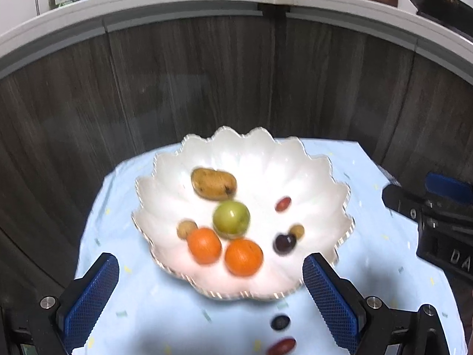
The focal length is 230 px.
Operator: Is the green apple skinnier than 2 centimetres? Answer in JSON.
Robot: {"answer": false}
Operator: What camera-frame translation would place the white scalloped bowl located at [269, 169] exactly where the green apple located at [230, 216] is (left/right, up/down, forward/back)? Use centimetres. Use signs: + is left and down and forward. Answer in JSON.
Robot: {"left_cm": 7.4, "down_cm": 6.5, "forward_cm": -9.8}
